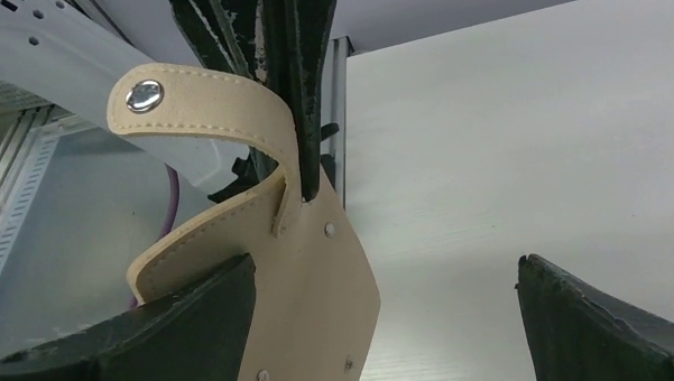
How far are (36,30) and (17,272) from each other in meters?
0.448

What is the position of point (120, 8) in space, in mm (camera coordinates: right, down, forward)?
(-287, -244, 691)

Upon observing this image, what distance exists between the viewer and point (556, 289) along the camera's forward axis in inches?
4.28

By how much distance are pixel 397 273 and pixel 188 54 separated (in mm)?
480

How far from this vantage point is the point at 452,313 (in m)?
0.422

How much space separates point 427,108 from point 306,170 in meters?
0.443

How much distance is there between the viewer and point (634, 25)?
528 millimetres

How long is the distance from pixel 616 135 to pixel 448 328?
0.849ft

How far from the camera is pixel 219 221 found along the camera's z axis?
5.08 inches

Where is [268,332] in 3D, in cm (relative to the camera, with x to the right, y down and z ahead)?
(-2.3, 4.8, 16.6)

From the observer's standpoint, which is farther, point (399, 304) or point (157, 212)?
point (157, 212)

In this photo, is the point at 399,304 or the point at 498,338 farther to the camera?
the point at 399,304

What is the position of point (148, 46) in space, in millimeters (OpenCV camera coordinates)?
(-269, -207, 739)

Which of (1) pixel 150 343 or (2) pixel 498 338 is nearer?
(1) pixel 150 343

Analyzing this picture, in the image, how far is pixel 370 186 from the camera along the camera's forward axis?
1.755 feet

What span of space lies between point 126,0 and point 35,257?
355 mm

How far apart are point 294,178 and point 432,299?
327 millimetres

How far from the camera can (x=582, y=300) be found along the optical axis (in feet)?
0.315

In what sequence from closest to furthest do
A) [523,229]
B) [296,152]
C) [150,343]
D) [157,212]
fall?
1. [150,343]
2. [296,152]
3. [523,229]
4. [157,212]

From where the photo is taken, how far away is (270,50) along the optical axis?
0.134 meters

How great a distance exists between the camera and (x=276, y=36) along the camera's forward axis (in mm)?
134

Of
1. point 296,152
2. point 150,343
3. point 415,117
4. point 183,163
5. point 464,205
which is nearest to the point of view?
point 150,343

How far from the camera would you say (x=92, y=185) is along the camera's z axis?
27.66 inches
